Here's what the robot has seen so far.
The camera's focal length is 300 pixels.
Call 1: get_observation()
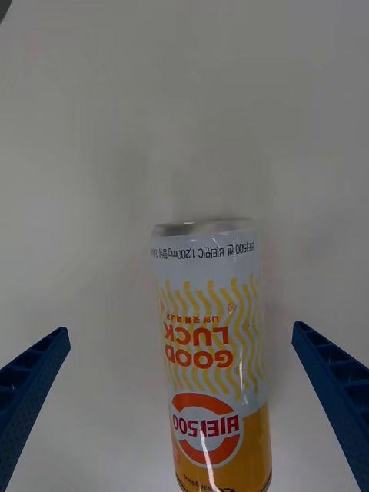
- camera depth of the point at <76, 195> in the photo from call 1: 189mm
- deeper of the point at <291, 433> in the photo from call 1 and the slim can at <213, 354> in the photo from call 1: the point at <291, 433> in the photo from call 1
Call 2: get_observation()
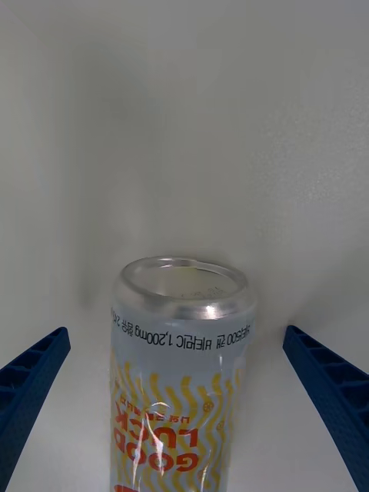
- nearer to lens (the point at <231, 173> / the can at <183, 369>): the can at <183, 369>
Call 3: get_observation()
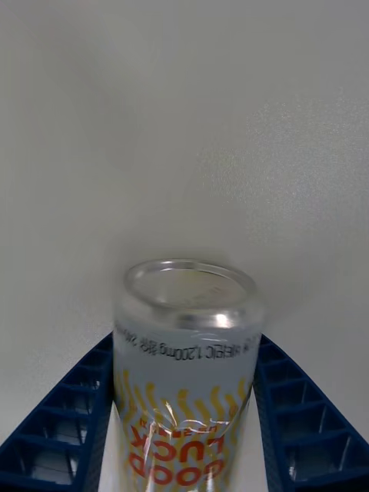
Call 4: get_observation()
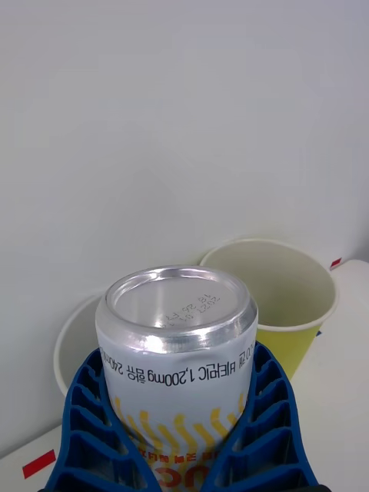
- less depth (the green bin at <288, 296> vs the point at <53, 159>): the point at <53, 159>
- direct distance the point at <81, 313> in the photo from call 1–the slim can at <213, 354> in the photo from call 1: 105mm
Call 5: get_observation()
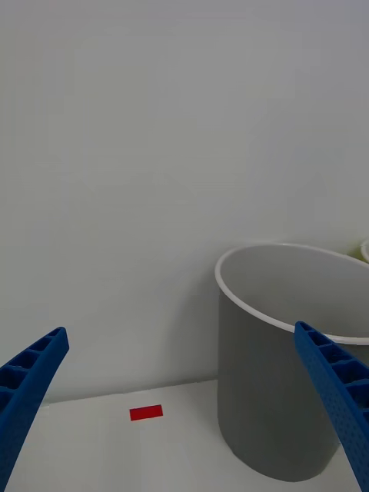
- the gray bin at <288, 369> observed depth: 279mm
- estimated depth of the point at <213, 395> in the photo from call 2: 97mm
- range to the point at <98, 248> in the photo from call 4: 402mm
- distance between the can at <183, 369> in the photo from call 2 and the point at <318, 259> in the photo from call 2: 73mm
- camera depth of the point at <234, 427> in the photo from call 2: 151mm
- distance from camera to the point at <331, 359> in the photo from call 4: 612mm
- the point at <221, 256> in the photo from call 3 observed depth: 129mm
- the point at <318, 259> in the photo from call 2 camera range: 125mm
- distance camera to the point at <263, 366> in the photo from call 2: 141mm
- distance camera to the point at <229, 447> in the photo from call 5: 386mm
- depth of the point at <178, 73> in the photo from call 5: 323mm
